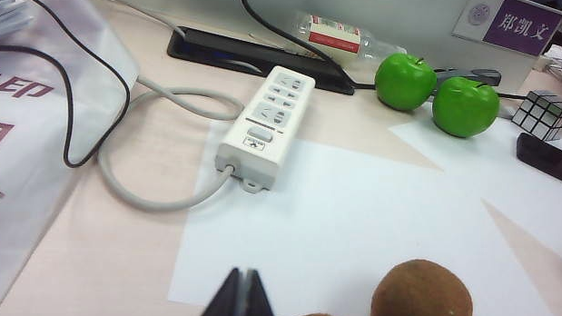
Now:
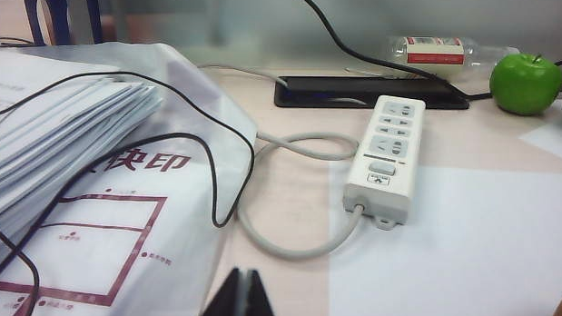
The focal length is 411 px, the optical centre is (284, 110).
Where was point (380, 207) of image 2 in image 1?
[250, 171]
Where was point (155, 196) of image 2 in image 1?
[0, 122]
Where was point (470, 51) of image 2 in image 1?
[366, 43]
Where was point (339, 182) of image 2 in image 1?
[215, 142]
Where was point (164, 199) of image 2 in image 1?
[10, 127]
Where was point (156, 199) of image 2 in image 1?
[0, 125]
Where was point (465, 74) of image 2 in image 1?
[357, 63]
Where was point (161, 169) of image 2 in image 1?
[13, 94]
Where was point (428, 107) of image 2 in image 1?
[317, 86]
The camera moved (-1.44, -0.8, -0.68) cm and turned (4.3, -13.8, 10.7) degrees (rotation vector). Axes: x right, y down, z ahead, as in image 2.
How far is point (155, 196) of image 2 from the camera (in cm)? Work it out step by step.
In image 1: (0, 122)
Lens distortion: small
With the camera's turn undone = (0, 122) rotated by (-4.3, 13.8, -10.7) degrees = (134, 188)
Parallax in x = 134 - 155 = -21 px
Pixels from centre = 134 - 284 = -150 px
Depth = (focal length * move right - pixels from centre * move ahead) / parallax = (411 * (-1.44) - (-150) * (-0.68)) / (-21) = (-591.84 - 102) / (-21) = -693.84 / (-21) = 33.0 cm
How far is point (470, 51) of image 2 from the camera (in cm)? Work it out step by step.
In image 1: (366, 43)
Lens distortion: small
With the camera's turn undone = (366, 43) rotated by (-4.3, 13.8, -10.7) degrees = (462, 46)
Parallax in x = 462 - 470 = -8 px, too small to triangulate
Depth by eye: about 61.3 cm
